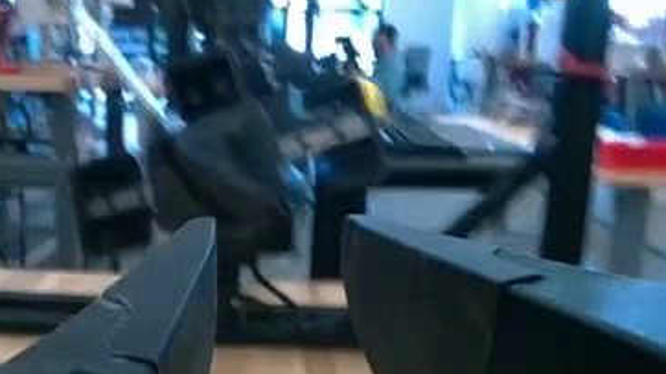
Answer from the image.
distance from camera to the spot at pixel (464, 10) - 14.7 feet.
range offset the spot at pixel (641, 196) behind the spot at pixel (11, 26) - 2.3 feet.
the spot at pixel (464, 10) ↔ the spot at pixel (175, 109) distance - 14.5 feet.
sensor-to-spot at pixel (57, 126) distance - 6.4 feet.
